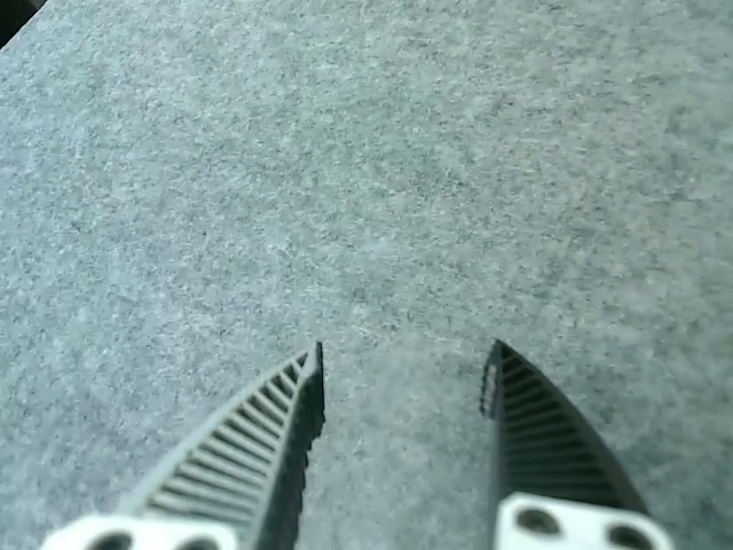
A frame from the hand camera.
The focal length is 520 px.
What's nearer the camera in this picture, the surface at (x=552, y=224) or the surface at (x=103, y=68)? Tell me briefly. Looks like the surface at (x=552, y=224).
What's nearer the camera in this picture, the surface at (x=197, y=47) or the surface at (x=407, y=327)? Tell me briefly. Looks like the surface at (x=407, y=327).
What's nearer the camera in this picture, the surface at (x=598, y=290) or the surface at (x=389, y=160)? Tell me briefly. Looks like the surface at (x=598, y=290).
Camera distance of the surface at (x=549, y=172)? I need it in mm. Tell me briefly. About 208 millimeters from the camera.
Q: distance between the surface at (x=598, y=290) and the surface at (x=549, y=172)? I need it in mm. Tell me briefly. Around 53 millimeters.
